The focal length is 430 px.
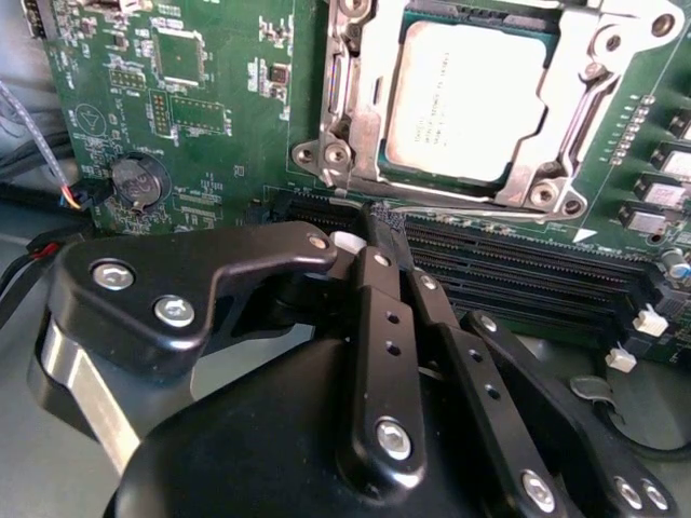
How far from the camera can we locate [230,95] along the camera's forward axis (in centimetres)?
14.6

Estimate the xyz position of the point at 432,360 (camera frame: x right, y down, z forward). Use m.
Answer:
(0.021, 0.025, 0.101)

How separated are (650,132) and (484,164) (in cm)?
4.9

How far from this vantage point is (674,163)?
0.125 meters

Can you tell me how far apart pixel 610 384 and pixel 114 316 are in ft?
0.597

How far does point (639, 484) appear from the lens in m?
0.081

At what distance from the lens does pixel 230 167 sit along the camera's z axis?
0.532ft

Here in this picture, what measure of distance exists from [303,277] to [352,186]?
0.181 feet

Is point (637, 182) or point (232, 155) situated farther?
point (232, 155)

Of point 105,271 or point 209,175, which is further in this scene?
point 209,175

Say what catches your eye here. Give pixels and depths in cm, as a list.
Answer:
- cpu cover [362, 97]: 13.1 cm

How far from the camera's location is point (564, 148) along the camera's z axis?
0.427 ft

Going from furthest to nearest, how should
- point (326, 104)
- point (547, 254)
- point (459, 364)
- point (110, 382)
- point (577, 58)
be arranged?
1. point (547, 254)
2. point (326, 104)
3. point (577, 58)
4. point (459, 364)
5. point (110, 382)

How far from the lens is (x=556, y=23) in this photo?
0.112m

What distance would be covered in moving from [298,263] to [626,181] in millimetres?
111

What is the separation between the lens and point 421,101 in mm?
127

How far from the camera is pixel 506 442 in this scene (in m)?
0.072

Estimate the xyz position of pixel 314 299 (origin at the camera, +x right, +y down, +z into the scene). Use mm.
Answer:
(-8, 11, 113)
